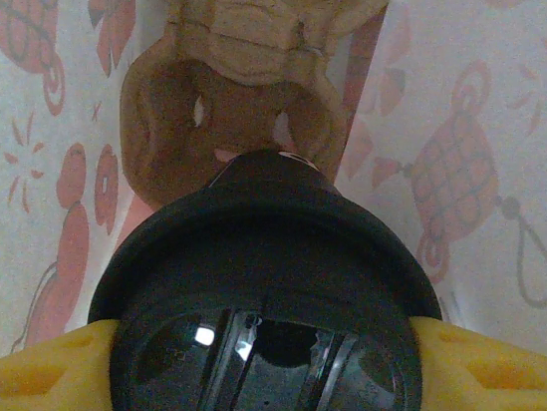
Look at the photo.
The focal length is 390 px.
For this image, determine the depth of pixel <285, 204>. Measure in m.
0.083 m
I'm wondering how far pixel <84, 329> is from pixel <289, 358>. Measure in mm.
46 mm
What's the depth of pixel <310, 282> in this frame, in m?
0.074 m
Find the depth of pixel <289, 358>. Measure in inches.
3.1 in
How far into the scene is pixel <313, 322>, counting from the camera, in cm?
7.2 cm
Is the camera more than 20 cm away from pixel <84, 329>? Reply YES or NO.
NO
